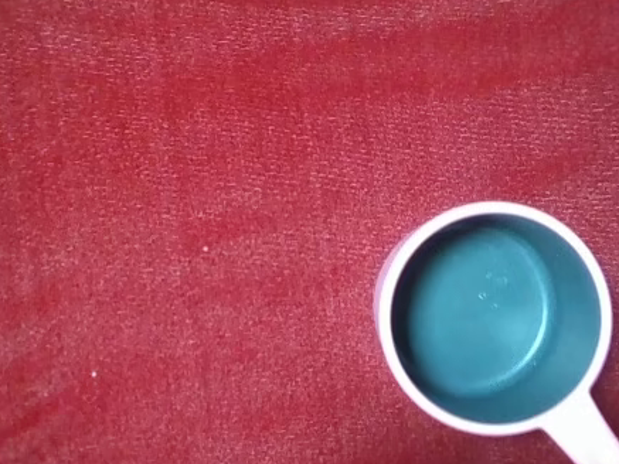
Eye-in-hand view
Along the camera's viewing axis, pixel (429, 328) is 373 mm out.
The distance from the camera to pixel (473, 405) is 352 mm.
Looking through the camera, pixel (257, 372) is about 375 mm away.
